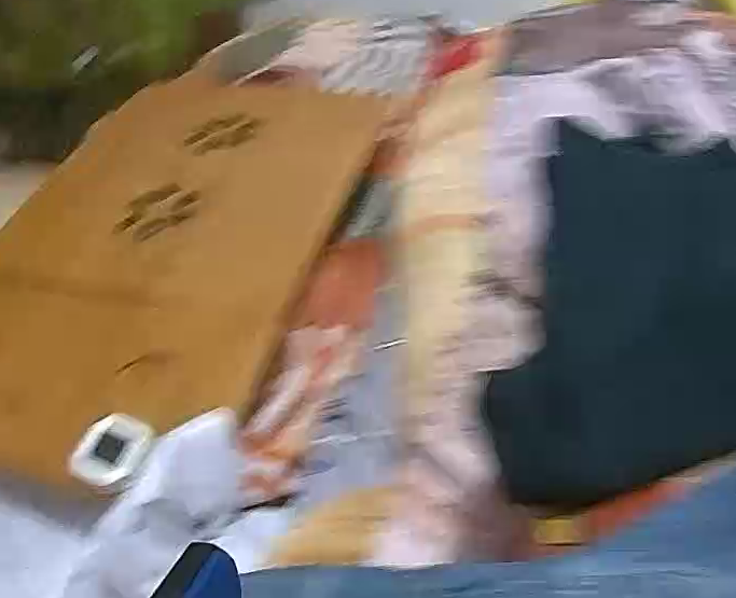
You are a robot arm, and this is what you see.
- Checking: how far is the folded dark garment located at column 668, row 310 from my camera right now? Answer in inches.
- 14.4 inches
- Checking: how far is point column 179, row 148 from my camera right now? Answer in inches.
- 25.8 inches
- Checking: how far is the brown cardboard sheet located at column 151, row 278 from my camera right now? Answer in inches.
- 20.2 inches
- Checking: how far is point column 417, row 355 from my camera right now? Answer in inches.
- 16.3 inches
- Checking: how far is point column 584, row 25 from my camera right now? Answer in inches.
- 26.1 inches
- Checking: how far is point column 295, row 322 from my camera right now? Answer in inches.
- 20.2 inches
